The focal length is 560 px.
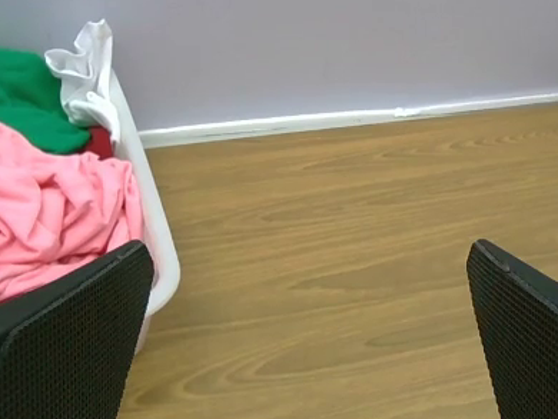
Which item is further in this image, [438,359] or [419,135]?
[419,135]

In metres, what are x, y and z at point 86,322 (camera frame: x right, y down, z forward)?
(-0.038, 0.022, 0.117)

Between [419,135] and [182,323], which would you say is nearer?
[182,323]

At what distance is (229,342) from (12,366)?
39.8cm

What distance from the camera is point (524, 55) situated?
723 mm

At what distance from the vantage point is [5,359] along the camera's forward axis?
90mm

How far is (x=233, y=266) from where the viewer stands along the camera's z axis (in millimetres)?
540

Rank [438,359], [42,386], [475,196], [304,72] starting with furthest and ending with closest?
[304,72] > [475,196] > [438,359] > [42,386]

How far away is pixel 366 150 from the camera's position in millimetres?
670

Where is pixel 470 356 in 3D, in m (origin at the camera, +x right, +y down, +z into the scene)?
(0.163, 0.126, 0.470)

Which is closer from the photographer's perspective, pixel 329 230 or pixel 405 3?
pixel 329 230

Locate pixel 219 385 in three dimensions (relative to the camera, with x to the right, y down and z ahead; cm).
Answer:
(-4.6, 13.8, 45.3)

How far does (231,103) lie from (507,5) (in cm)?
36.4

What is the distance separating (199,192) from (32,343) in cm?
52.1

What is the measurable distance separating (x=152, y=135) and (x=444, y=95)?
38.7 cm

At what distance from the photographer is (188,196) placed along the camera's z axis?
609mm

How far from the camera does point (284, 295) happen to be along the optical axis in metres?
0.516

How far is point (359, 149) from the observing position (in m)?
0.672

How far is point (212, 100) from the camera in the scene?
680 mm

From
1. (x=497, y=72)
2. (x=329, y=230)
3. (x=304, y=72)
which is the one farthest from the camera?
(x=497, y=72)

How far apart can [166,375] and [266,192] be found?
23.0 centimetres

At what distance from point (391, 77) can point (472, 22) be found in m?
0.122

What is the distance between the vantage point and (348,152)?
66.9 cm
